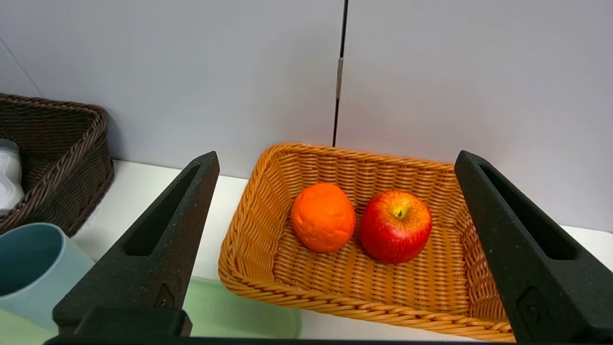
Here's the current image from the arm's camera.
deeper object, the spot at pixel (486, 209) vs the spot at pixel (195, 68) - the spot at pixel (195, 68)
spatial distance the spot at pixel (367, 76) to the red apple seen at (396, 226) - 0.15 meters
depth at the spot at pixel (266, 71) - 0.33 meters
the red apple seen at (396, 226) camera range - 0.32 meters
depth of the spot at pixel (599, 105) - 0.29 meters
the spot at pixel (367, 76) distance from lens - 0.31 meters
